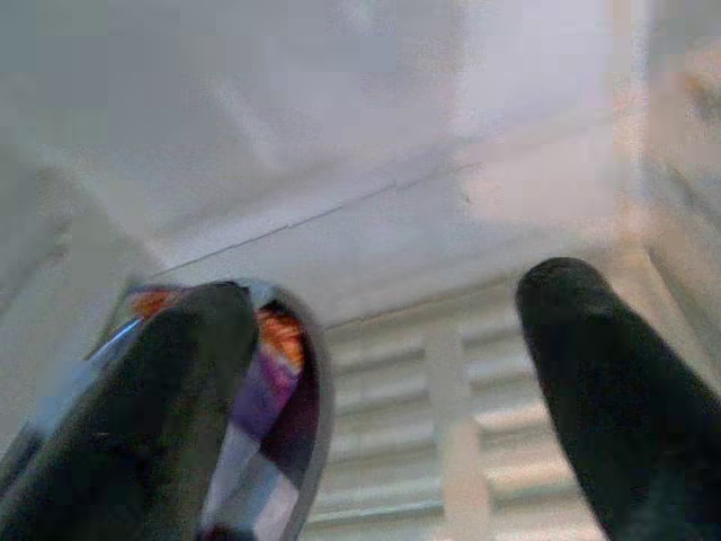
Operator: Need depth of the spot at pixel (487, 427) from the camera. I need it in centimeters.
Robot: 25.9 cm
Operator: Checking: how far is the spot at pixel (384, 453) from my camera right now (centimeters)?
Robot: 27.6 cm
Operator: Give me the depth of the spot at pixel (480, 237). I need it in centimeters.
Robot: 28.2 cm
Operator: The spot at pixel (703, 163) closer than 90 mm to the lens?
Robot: No
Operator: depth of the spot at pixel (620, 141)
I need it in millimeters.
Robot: 229 mm
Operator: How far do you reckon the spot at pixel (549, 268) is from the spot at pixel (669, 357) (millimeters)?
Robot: 30 mm
